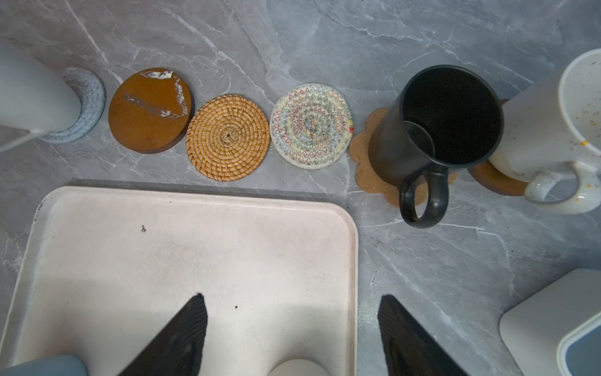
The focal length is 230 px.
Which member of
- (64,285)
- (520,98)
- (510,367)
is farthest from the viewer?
(64,285)

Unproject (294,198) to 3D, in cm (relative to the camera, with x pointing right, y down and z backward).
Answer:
(-0.8, 1.1, -27.9)

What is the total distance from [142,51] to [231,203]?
0.818 ft

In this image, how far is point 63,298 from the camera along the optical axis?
267 millimetres

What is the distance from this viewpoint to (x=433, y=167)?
185mm

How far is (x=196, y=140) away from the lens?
0.287 metres

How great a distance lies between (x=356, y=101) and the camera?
29.5 centimetres

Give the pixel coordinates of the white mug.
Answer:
(19, 90)

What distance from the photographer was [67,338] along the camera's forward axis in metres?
0.261

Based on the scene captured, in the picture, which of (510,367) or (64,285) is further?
(64,285)

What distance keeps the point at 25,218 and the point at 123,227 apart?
0.134 metres

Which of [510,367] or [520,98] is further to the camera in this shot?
[510,367]

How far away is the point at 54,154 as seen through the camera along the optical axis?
0.976 ft

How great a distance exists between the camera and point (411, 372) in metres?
0.077

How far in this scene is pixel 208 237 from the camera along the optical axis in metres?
0.272

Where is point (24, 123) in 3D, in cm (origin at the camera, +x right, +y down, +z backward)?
(-30.5, -6.7, -24.4)

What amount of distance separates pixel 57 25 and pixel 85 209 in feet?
0.910

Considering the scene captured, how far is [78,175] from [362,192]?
361 millimetres
